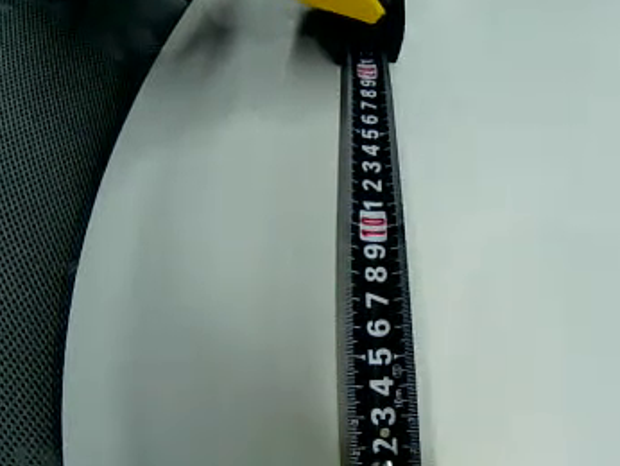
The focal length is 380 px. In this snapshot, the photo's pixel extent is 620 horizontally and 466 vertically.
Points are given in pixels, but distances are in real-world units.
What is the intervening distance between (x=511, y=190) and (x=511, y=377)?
0.08 meters

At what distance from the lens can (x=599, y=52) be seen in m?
0.20

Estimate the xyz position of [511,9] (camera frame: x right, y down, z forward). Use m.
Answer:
(0.140, -0.182, 0.227)

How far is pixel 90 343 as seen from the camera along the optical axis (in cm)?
16.0

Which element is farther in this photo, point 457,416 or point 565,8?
point 565,8

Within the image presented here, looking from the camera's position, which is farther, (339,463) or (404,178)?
(404,178)

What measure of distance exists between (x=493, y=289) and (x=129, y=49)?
0.32 metres

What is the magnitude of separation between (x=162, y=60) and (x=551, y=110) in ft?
0.89

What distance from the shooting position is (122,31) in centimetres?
26.4

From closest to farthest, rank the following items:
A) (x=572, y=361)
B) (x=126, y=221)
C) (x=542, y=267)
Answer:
(x=572, y=361), (x=542, y=267), (x=126, y=221)

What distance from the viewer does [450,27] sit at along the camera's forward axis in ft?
0.72

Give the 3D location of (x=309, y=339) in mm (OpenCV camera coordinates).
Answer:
(-1, 40, 139)

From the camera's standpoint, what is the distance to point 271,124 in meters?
0.20

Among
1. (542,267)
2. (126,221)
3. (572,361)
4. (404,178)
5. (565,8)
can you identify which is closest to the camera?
(572,361)

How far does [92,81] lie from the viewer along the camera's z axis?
23.6 centimetres

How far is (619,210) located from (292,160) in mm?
159

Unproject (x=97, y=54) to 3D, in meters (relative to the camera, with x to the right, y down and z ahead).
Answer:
(-0.170, -0.146, 0.242)

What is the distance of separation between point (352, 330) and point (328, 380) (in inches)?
0.86

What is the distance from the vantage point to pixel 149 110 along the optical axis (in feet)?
0.76

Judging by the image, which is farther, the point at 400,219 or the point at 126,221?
the point at 126,221

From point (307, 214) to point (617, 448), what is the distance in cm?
16.3

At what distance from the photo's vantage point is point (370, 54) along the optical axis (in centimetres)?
19.7

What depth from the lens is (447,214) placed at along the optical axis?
0.15m
